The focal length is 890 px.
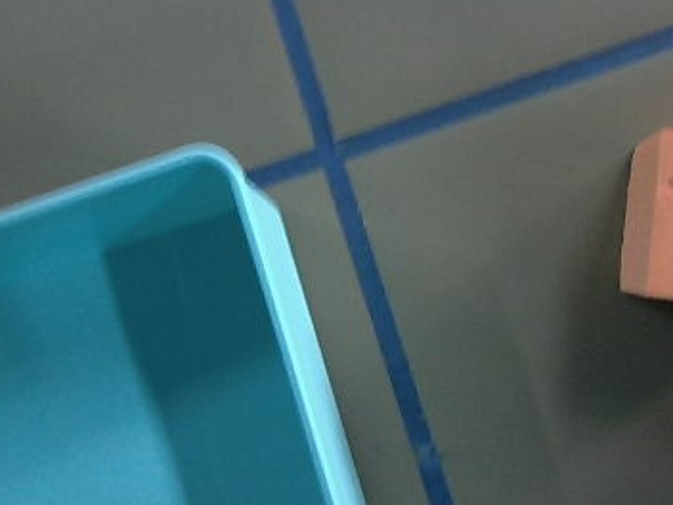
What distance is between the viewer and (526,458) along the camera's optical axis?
389 millimetres

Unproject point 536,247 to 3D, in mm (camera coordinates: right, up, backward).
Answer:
(88, 2, -388)

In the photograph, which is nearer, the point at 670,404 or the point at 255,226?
the point at 255,226

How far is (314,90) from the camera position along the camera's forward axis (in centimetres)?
40.1

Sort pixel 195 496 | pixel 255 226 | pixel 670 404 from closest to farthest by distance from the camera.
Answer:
1. pixel 255 226
2. pixel 670 404
3. pixel 195 496

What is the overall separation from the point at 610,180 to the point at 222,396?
198 mm

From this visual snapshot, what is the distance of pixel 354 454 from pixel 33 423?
14.6cm

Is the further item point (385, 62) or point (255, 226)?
point (385, 62)

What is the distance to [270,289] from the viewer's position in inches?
11.69

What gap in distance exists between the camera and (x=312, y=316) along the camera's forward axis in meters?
0.402

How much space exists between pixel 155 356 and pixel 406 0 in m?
0.196

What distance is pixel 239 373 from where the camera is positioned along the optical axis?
406 millimetres

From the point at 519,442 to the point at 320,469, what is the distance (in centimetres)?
12.8

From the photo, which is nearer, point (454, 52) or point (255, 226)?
point (255, 226)

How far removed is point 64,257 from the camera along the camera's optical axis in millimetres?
405

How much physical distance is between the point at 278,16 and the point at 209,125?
0.192 ft

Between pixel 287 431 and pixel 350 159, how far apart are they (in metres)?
0.124

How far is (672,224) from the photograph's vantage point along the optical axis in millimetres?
327

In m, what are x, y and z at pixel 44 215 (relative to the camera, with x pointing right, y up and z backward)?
(-0.100, 0.013, -0.316)

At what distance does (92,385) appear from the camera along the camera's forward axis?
41.4 cm

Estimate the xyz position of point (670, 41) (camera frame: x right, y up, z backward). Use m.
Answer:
(0.148, 0.094, -0.380)

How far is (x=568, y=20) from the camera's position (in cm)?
38.6

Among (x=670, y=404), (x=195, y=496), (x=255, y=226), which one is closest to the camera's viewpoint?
(x=255, y=226)
